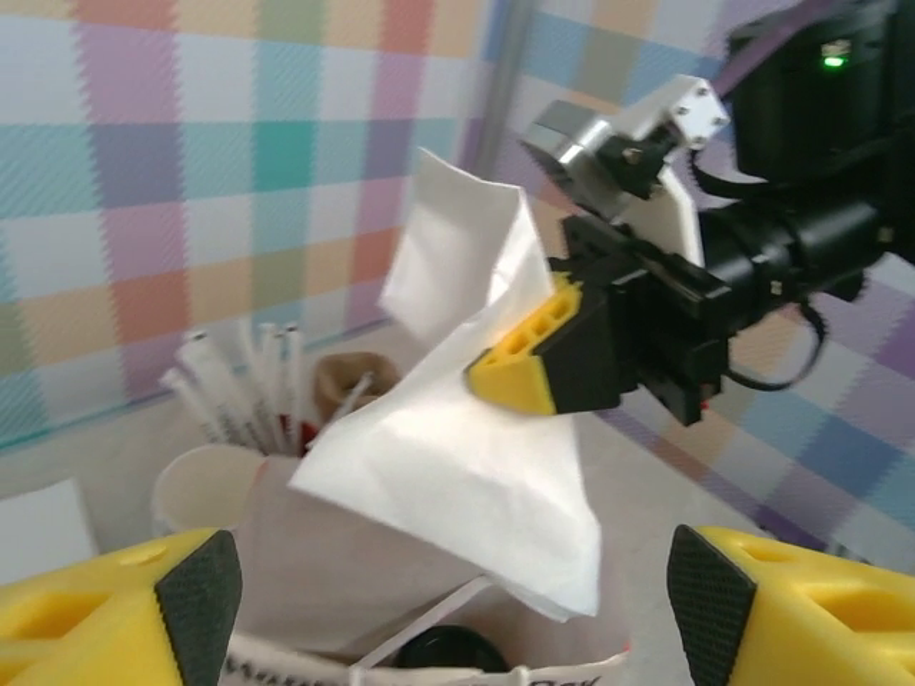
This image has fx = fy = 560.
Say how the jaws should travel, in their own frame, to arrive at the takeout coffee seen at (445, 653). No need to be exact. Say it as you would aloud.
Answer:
zero inches to the left / twelve inches down / seven inches forward
